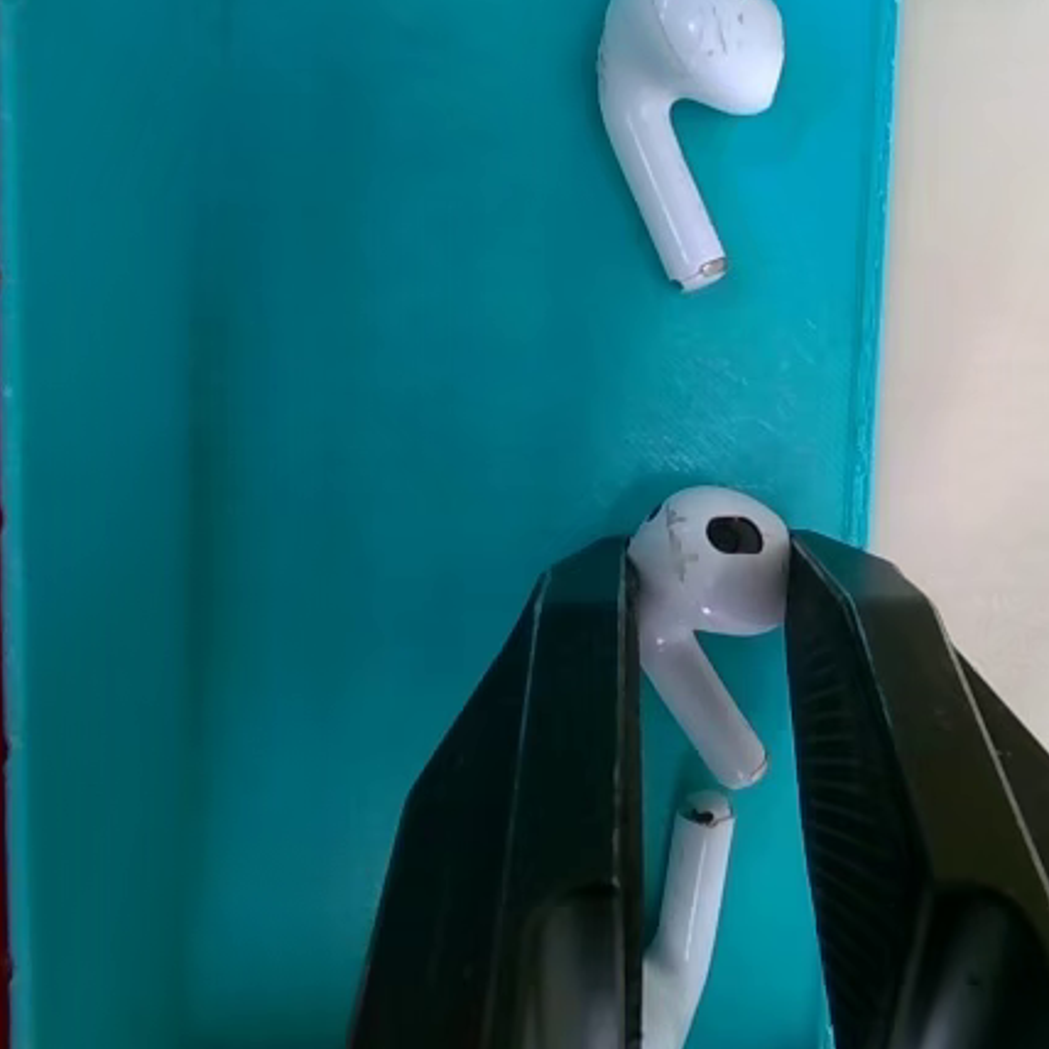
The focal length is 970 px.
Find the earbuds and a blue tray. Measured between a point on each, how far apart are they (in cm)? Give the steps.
Earbuds: pixel (704, 577), depth ≈ 9.4 cm
Blue tray: pixel (317, 378), depth ≈ 10.9 cm
Difference in the image plane ≈ 4.7 cm
Depth difference = 10.9 - 9.4 = 1.5 cm
Distance = sqrt(difference in the image plane^2 + depth difference^2) = sqrt(4.7^2 + 1.5^2) = 4.9 cm
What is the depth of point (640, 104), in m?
0.10
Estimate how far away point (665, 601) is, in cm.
9.6
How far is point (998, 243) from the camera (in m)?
0.12
